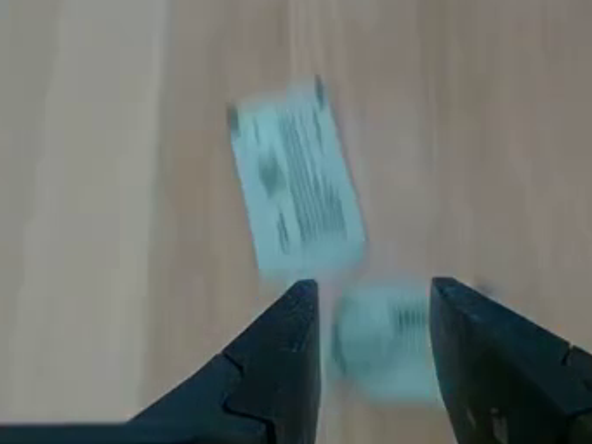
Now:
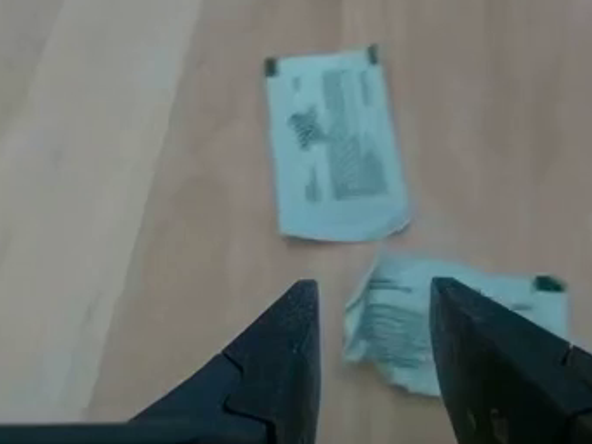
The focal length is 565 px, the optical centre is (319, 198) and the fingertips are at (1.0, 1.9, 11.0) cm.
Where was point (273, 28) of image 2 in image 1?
[228, 73]
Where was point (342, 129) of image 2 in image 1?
[302, 171]
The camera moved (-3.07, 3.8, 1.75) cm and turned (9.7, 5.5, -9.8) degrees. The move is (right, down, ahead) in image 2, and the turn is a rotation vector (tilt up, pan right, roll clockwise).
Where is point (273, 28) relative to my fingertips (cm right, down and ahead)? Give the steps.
In image 1: (228, 73)
Lens distortion: small
Corrected for the turn = (228, 73) rotated by (-9.7, -5.5, 9.8) degrees = (189, 151)
Shift in y = 151 - 28 = 123 px
Pixels from centre = 151 - 198 = -47 px
Depth = (focal length * move down - pixels from centre * move ahead) / shift = (565 * 3.8 - (-47) * 1.75) / 123 = (2147 - (-82.25)) / 123 = 2229.25 / 123 = 18.1 cm
Right of the camera = (x - centre x) * depth / focal length = (273 - 319) * 18.1 / 565 = -1.5 cm
Down from the camera = (y - centre y) * depth / focal length = (28 - 198) * 18.1 / 565 = -5.4 cm
Offset = (right, down, depth) - fingertips = (-1.5, -5.4, 18.1) - (1.0, 1.9, 11.0) = (-2.5, -7.3, 7.1) cm
If I closed now, would that point be between the fingertips? no
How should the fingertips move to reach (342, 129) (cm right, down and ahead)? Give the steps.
In image 1: (302, 171)
Lens distortion: small
Corrected for the turn = (302, 171) rotated by (-9.7, -5.5, 9.8) degrees = (244, 260)
Shift in y = 260 - 129 = 131 px
Pixels from centre = 260 - 198 = 62 px
Depth = (focal length * move down - pixels from centre * move ahead) / shift = (565 * 3.8 - 62 * 1.75) / 131 = (2147 - 108.5) / 131 = 2038.5 / 131 = 15.6 cm
Right of the camera = (x - centre x) * depth / focal length = (342 - 319) * 15.6 / 565 = 0.6 cm
Down from the camera = (y - centre y) * depth / focal length = (129 - 198) * 15.6 / 565 = -1.9 cm
Offset = (right, down, depth) - fingertips = (0.6, -1.9, 15.6) - (1.0, 1.9, 11.0) = (-0.4, -3.8, 4.6) cm
If I closed now, would that point be between the fingertips? no
